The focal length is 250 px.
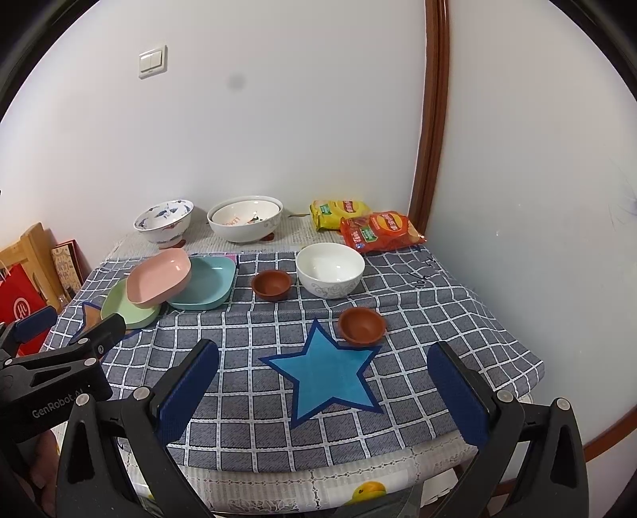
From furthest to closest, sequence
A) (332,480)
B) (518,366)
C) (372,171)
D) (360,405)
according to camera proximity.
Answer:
1. (372,171)
2. (518,366)
3. (360,405)
4. (332,480)

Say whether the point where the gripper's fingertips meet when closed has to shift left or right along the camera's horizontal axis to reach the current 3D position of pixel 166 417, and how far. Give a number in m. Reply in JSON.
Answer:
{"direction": "left", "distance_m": 0.053}

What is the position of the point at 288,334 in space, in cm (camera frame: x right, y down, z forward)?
(-5.4, 9.8, 36.8)

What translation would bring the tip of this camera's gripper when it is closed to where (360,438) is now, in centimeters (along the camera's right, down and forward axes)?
(4.2, 16.1, 11.0)

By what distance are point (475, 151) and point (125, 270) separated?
92.4cm

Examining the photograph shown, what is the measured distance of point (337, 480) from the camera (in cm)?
19.9

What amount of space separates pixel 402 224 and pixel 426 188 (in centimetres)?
25.3

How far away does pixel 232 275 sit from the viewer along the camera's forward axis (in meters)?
0.46

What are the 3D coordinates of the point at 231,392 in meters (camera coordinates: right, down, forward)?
(-0.122, 0.159, 0.279)

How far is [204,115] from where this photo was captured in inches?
19.88

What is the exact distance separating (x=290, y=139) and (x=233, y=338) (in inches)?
20.84

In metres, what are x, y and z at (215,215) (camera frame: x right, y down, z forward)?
(-0.285, -0.147, 0.588)

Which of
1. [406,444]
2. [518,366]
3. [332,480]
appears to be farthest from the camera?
[518,366]

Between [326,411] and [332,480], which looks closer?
[332,480]

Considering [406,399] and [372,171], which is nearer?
[406,399]

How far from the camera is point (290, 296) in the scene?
441 mm

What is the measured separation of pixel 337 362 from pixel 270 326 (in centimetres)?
12.0

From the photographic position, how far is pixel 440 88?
0.51 m

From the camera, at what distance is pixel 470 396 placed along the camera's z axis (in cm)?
6.6

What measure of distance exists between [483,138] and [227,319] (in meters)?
0.69

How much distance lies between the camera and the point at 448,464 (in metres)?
0.20

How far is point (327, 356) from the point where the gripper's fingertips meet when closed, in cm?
22.7

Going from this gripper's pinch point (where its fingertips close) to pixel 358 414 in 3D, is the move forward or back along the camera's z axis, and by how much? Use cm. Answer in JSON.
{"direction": "forward", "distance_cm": 13.6}

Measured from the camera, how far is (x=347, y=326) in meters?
0.37

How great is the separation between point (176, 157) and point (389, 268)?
0.65 m

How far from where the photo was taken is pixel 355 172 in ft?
2.27

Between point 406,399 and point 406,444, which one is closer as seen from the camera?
point 406,444
